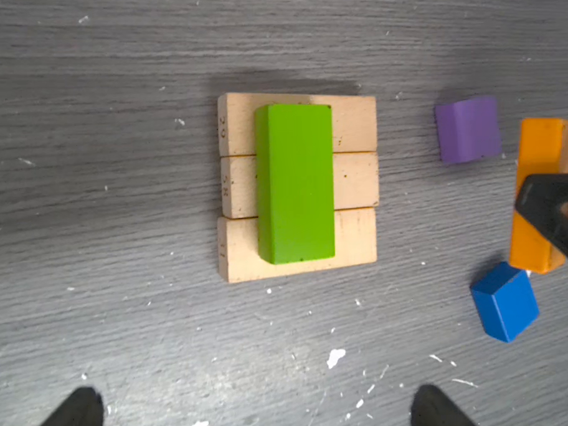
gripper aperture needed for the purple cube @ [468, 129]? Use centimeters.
3.2 cm
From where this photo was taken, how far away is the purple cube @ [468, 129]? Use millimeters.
218 mm
